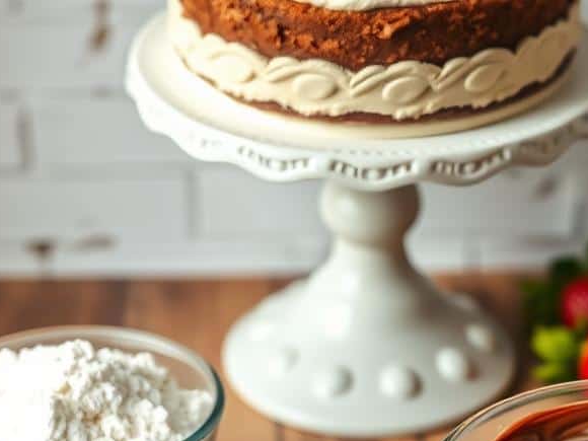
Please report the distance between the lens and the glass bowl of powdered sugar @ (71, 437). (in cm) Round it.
95
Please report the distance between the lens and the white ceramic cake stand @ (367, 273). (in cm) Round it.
115
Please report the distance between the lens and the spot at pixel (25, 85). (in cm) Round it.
123
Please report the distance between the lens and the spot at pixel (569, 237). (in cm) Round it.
131
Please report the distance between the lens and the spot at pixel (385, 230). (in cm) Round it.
113
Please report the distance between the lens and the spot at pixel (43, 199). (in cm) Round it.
128
